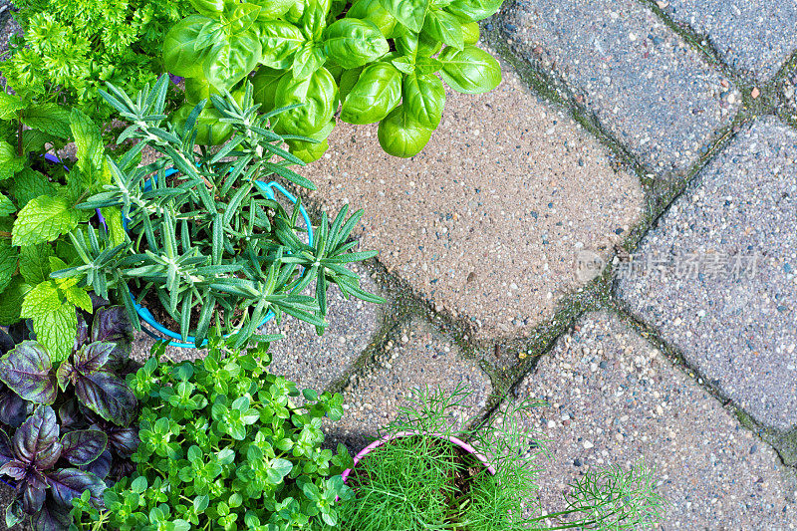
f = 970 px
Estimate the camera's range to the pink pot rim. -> 632 millimetres
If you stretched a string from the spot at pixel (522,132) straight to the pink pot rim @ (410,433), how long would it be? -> 260 millimetres
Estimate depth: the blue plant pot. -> 621 millimetres
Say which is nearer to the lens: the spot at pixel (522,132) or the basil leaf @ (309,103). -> the basil leaf @ (309,103)
